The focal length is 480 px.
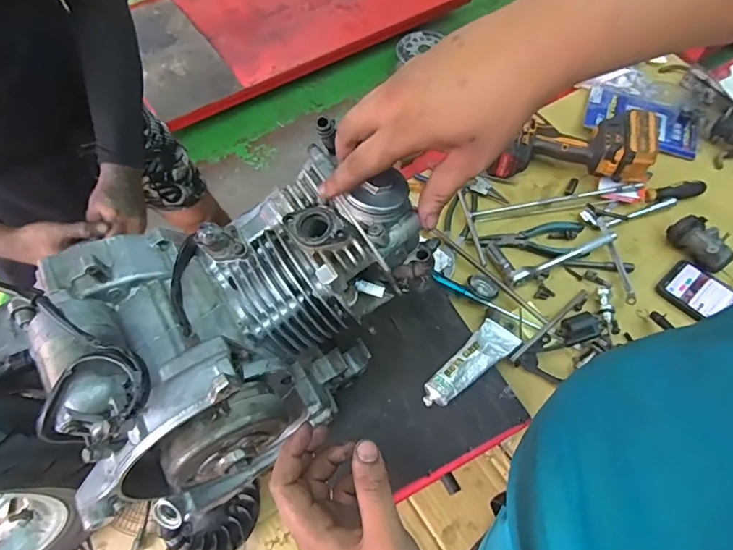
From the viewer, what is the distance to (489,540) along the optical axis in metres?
0.520

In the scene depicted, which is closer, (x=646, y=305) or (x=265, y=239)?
(x=265, y=239)

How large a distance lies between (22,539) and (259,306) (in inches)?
16.90

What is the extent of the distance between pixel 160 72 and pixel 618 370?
1.955 m

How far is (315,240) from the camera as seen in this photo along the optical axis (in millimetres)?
369

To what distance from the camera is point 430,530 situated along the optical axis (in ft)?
2.023

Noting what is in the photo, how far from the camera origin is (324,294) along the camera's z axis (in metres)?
0.383

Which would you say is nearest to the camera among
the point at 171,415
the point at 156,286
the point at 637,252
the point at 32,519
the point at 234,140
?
the point at 171,415

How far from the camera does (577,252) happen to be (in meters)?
0.800

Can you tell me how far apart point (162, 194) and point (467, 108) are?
84.6cm

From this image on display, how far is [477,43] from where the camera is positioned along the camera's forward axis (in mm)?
301

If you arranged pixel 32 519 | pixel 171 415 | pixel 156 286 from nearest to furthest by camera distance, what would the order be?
pixel 171 415 < pixel 156 286 < pixel 32 519

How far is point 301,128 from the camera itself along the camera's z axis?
192.5cm

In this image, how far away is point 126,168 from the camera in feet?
2.291

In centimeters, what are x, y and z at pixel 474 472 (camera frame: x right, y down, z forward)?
(14.6, 27.0, 65.4)

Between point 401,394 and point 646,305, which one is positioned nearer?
point 401,394

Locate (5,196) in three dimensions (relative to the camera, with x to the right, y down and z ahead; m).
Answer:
(-0.603, -0.131, 0.760)

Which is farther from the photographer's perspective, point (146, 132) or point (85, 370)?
point (146, 132)

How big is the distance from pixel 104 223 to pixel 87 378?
408mm

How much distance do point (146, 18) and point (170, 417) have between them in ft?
7.220

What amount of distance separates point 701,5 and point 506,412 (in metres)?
0.396

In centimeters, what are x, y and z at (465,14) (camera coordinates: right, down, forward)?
(42.1, -112.0, 209.8)

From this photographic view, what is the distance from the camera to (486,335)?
56.2cm
